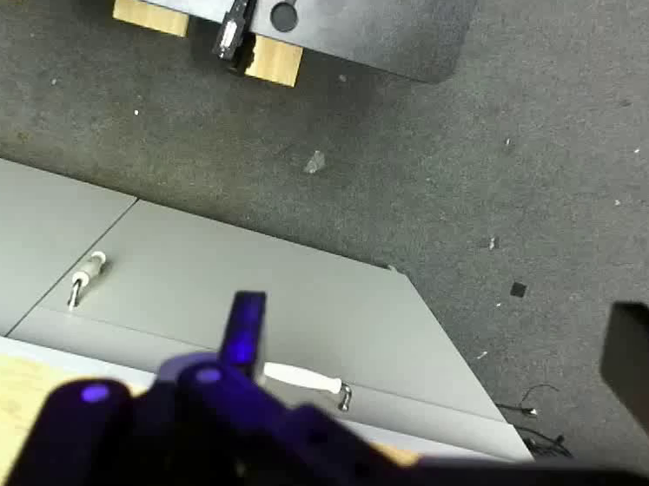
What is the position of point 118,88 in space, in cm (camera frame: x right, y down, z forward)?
(-36.9, -27.7, 113.8)

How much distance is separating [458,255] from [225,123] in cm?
52.2

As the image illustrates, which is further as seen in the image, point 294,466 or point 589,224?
point 589,224

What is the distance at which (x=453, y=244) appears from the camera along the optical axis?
127.3cm

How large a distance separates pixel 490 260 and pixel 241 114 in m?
0.568

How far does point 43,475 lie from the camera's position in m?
0.087

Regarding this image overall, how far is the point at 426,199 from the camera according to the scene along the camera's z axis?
124.5cm

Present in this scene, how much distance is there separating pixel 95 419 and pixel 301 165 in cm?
111.8

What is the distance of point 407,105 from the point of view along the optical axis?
3.931ft

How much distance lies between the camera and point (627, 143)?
1.259 meters

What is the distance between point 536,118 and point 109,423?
1238 mm

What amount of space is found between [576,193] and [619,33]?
30.0 cm

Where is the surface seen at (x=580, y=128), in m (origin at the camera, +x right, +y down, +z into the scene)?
(0.488, -0.217, 1.241)

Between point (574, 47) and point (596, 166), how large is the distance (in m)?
0.230

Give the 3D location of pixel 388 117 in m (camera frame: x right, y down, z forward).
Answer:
(0.119, -0.233, 1.200)

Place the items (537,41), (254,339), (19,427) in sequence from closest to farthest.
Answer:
(254,339)
(19,427)
(537,41)

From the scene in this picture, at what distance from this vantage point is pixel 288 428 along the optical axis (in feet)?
0.303

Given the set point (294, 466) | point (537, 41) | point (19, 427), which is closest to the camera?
point (294, 466)

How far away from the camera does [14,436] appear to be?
1.686ft

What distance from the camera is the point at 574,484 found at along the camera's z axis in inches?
3.64

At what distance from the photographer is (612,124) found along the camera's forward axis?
1.246m

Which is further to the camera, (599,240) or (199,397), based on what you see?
(599,240)

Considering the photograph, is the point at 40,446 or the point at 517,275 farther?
the point at 517,275
